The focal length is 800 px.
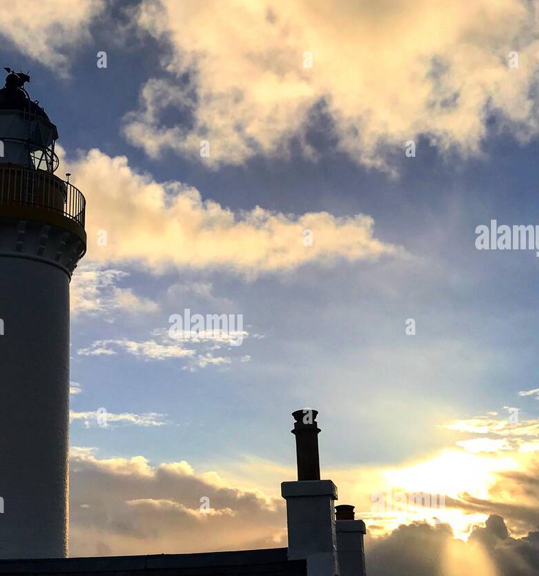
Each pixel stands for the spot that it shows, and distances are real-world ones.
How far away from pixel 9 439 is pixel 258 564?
8.48 m

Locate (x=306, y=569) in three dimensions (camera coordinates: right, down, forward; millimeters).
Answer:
(654, 4864, 13606)

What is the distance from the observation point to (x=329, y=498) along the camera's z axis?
46.6ft

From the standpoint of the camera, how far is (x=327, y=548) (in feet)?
45.2

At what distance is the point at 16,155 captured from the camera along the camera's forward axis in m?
23.2

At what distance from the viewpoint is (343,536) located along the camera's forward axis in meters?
18.3

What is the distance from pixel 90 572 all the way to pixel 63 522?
623cm

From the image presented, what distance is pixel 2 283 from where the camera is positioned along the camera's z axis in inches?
823

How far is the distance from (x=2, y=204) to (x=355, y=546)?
12585mm

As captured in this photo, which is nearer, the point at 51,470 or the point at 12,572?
the point at 12,572

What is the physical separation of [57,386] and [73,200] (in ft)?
18.3

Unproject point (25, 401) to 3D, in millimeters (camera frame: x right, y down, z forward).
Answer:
(-6275, 2892, 20075)

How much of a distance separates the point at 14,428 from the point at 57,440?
1.36 meters

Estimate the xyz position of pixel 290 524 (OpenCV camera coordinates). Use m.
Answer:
(0.38, 4.23, 14.14)

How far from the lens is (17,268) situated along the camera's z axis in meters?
21.2

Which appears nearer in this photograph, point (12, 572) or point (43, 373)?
point (12, 572)

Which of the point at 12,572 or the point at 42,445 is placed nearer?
the point at 12,572

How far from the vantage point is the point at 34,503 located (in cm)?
1944

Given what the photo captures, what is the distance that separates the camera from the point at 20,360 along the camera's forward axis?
2036cm

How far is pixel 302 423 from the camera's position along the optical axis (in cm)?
1508

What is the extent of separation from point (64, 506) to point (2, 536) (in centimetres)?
219
